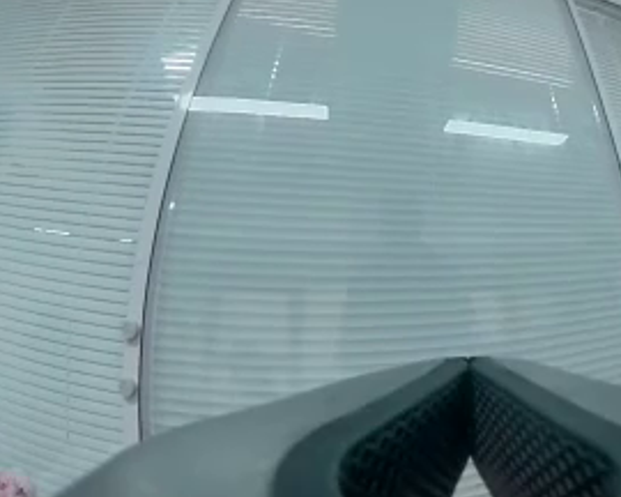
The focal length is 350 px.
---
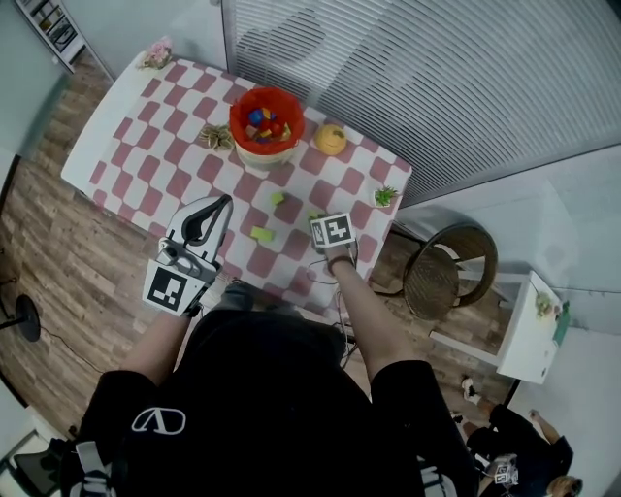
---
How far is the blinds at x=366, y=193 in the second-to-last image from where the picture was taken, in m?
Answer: 0.705 meters
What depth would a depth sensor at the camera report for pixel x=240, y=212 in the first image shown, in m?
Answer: 0.720 meters
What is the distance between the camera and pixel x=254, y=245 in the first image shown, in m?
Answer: 0.703 meters
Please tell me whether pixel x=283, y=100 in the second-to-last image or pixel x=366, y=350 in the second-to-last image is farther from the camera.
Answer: pixel x=283, y=100 in the second-to-last image
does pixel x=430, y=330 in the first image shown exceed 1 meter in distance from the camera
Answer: no
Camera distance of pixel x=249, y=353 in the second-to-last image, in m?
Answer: 0.663 meters
